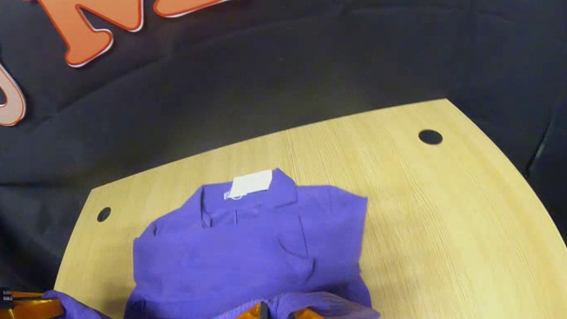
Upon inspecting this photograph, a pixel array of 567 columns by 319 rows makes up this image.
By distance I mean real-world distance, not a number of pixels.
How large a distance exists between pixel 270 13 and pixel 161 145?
0.429 m

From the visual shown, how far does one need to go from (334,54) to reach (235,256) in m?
0.441

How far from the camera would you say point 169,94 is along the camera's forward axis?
1.576 feet

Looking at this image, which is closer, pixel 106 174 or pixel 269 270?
pixel 269 270

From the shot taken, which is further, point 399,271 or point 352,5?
point 352,5

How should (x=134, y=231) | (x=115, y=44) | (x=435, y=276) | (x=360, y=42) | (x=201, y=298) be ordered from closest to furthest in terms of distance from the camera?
1. (x=435, y=276)
2. (x=201, y=298)
3. (x=115, y=44)
4. (x=360, y=42)
5. (x=134, y=231)

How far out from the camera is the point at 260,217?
439 millimetres

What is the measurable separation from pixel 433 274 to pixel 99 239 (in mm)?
692

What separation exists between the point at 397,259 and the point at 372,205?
11.7 cm

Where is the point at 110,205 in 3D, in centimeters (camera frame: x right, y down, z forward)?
(-46.8, 12.8, 59.7)

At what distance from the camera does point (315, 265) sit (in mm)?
334

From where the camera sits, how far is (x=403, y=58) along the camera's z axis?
1.577 ft

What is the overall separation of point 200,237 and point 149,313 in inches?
6.94

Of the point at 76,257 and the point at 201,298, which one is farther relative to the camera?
the point at 76,257

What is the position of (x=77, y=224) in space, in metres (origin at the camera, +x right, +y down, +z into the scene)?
(-0.595, 0.188, 0.574)

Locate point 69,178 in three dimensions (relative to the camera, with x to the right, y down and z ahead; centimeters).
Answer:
(-64.4, 3.9, 60.8)

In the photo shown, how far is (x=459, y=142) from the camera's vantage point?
489 mm

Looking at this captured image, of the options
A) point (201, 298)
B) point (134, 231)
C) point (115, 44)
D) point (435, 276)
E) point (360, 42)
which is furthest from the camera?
point (134, 231)

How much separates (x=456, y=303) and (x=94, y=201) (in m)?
0.889

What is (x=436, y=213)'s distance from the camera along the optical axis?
0.372 meters

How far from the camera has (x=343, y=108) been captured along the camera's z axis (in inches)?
23.50

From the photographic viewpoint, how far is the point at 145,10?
31.8 centimetres

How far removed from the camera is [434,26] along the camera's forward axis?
1.329ft
